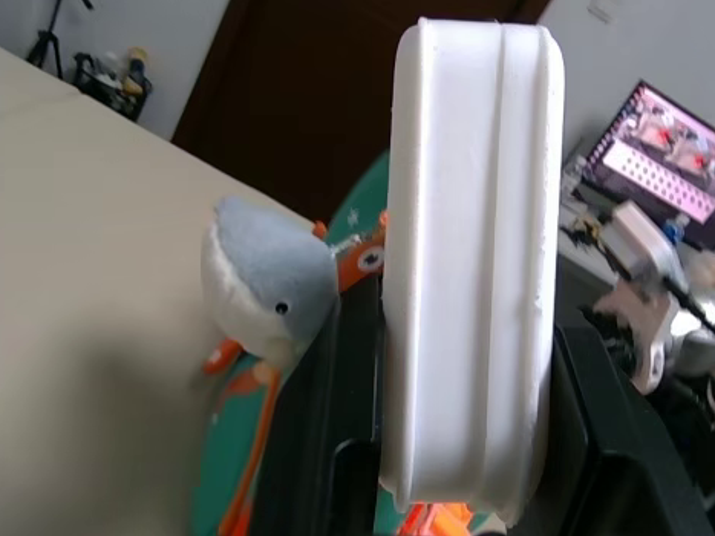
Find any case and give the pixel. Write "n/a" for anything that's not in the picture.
467,251

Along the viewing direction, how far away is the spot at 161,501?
Roughly 39.0 cm

